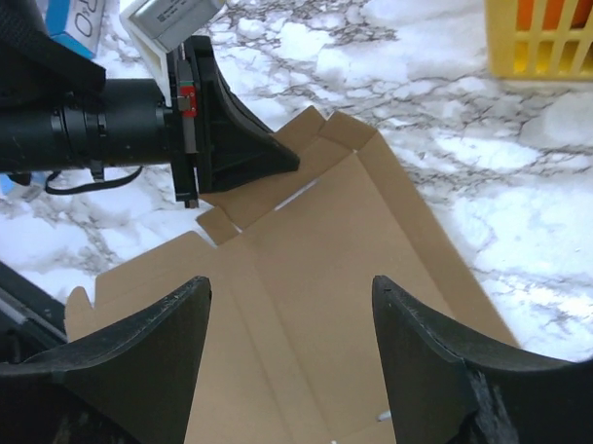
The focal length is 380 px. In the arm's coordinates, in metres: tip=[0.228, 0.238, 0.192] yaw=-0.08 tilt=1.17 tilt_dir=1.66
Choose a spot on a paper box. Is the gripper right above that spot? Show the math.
Paper box: pixel (290, 384)
Spot straight below the gripper: (377, 312)
Gap right in the image ≈ -0.074 m
Gap up in the image ≈ -0.055 m
Image right, in the arm's axes = (cos(yaw), sin(yaw)) = (cos(-0.08), sin(-0.08)) = (0.997, -0.080)
Image up, in the arm's axes = (-sin(yaw), cos(yaw)) = (0.080, 0.997)
Move = gap right × image right + gap up × image up = -0.074 × (0.997, -0.080) + (-0.055) × (0.080, 0.997) = (-0.078, -0.049) m
Target = tip + move = (0.228, 0.238) + (-0.078, -0.049) = (0.150, 0.189) m
Distance to move = √((-0.078)² + (-0.049)²) = 0.092 m
Lined up (within 0.02 m)? 0.092 ≥ 0.02, so no
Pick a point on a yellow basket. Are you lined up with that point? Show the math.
Yellow basket: pixel (541, 39)
Spot straight below the gripper: (377, 312)
Gap right in the image ≈ 0.129 m
Gap up in the image ≈ 0.163 m
Image right, in the arm's axes = (cos(yaw), sin(yaw)) = (cos(-0.08), sin(-0.08)) = (0.997, -0.080)
Image up, in the arm's axes = (-sin(yaw), cos(yaw)) = (0.080, 0.997)
Move = gap right × image right + gap up × image up = 0.129 × (0.997, -0.080) + 0.163 × (0.080, 0.997) = (0.142, 0.152) m
Target = tip + move = (0.228, 0.238) + (0.142, 0.152) = (0.370, 0.390) m
Distance to move = √(0.142² + 0.152²) = 0.208 m
Lined up (within 0.02 m)? 0.208 ≥ 0.02, so no
